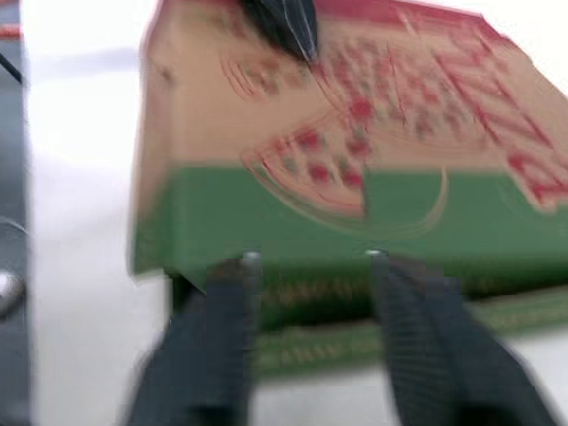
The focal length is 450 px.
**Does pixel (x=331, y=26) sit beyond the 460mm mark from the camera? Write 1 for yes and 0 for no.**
0

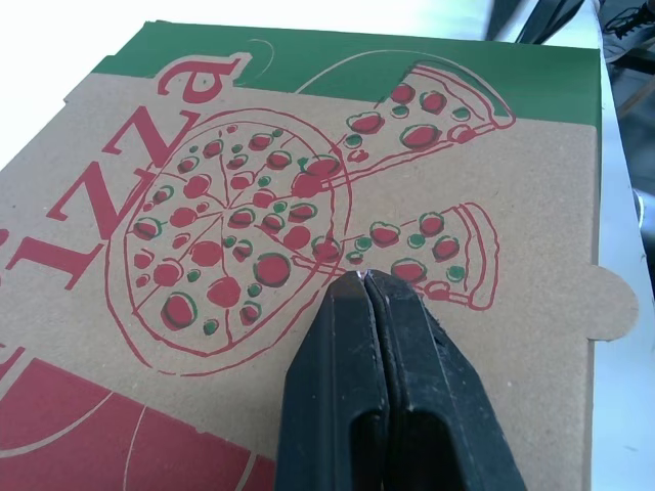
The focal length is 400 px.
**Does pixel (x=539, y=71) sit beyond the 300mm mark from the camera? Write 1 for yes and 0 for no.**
0

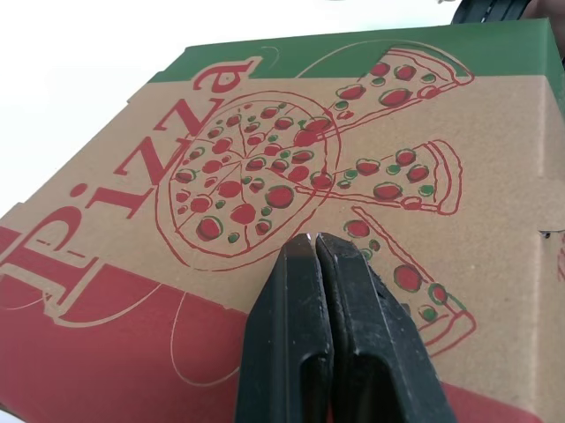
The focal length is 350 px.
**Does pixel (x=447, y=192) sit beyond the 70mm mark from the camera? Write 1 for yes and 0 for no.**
1

